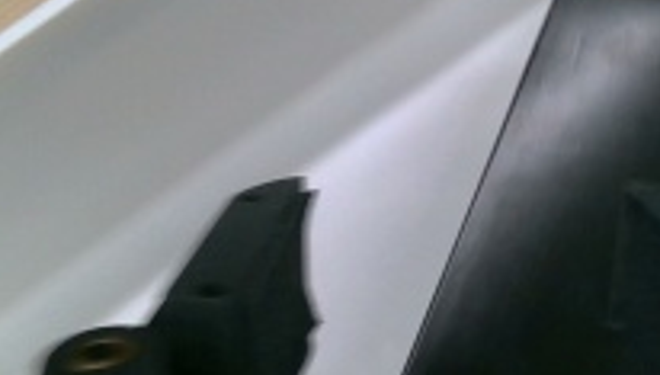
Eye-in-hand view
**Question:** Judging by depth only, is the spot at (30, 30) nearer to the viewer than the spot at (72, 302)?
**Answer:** yes

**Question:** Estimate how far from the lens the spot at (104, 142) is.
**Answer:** 19.9cm

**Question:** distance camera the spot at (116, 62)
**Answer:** 18.2cm

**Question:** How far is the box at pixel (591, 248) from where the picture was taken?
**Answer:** 13.9cm

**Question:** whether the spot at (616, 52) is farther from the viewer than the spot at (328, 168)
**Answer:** no

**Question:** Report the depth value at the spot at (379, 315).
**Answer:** 20.3cm

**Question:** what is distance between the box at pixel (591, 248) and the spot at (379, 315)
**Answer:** 7.9cm

